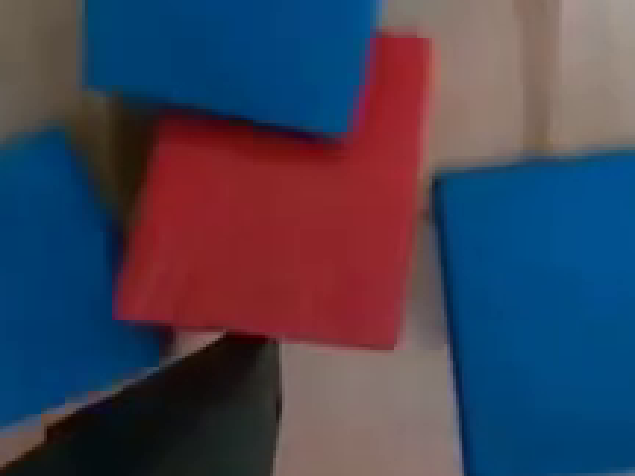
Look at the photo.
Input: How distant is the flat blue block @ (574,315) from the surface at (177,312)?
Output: Looks like 1.8 in.
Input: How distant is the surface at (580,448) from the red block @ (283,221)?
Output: Looks like 1.6 in.
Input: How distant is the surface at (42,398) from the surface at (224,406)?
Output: Looks like 1.7 in.
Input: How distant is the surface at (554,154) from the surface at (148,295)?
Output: Looks like 2.2 in.
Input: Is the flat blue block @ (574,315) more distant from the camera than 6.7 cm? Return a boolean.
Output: true
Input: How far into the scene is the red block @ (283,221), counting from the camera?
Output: 4.1 in.
